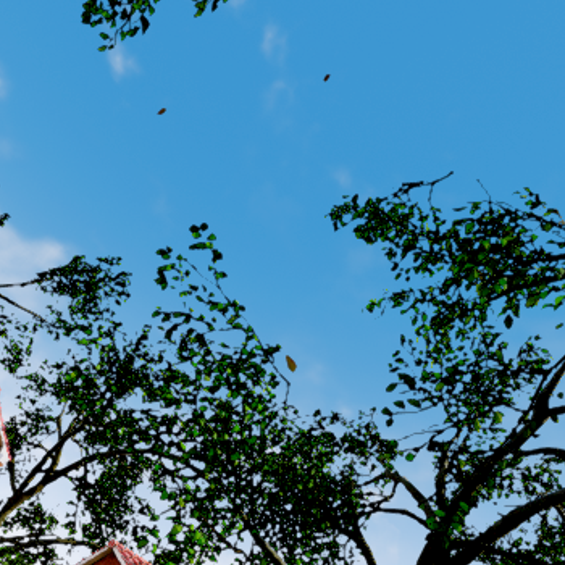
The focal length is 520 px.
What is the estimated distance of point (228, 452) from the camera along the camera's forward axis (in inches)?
270

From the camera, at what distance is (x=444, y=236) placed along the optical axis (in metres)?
8.98

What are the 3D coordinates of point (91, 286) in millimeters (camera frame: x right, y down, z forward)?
(-12083, 334, 31034)

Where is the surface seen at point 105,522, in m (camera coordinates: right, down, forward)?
(-8.08, 11.01, 21.61)

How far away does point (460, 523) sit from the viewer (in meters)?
5.39

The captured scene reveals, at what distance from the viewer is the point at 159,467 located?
7400 mm

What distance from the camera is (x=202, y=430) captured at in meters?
6.82

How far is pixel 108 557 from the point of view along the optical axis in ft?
62.6

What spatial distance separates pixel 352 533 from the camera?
37.6ft

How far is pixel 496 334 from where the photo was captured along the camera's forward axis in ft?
20.3

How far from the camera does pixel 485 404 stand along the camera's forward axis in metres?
11.7

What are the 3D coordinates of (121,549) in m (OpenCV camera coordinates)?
(-6.37, 10.64, 18.73)
